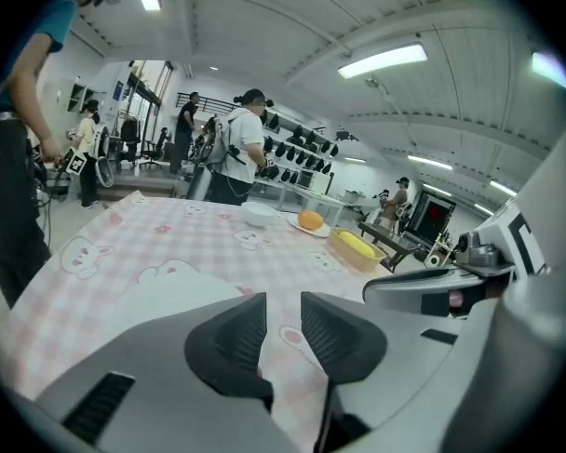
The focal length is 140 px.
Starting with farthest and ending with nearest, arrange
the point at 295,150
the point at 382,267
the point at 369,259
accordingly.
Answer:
the point at 295,150 > the point at 382,267 > the point at 369,259

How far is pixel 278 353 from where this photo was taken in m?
0.12

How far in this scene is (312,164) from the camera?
2.79 metres

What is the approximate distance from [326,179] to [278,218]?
1574 mm

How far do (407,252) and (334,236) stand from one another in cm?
120.0

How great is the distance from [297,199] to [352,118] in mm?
2721

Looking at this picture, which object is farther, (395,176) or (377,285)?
(395,176)

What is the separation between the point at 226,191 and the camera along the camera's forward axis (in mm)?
1108

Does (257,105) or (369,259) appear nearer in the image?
(369,259)

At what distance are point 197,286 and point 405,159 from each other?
19.303 ft

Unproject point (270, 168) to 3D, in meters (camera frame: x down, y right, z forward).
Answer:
(-1.056, -0.228, 2.450)

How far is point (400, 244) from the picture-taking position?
1145mm

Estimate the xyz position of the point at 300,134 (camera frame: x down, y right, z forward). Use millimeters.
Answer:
(-1787, 336, 2425)

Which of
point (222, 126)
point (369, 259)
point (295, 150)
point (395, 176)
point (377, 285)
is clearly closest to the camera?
point (377, 285)

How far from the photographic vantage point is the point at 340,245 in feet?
1.23

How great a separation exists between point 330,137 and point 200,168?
3494mm

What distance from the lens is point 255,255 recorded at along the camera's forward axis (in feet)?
0.88

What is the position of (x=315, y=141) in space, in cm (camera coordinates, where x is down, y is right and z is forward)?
(-184.4, 70.1, 274.7)

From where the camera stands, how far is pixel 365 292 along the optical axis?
0.12m

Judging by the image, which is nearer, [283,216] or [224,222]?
[224,222]

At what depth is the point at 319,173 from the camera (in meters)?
1.75

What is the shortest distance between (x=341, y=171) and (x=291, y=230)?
21.309 ft

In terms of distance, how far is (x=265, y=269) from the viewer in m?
0.24
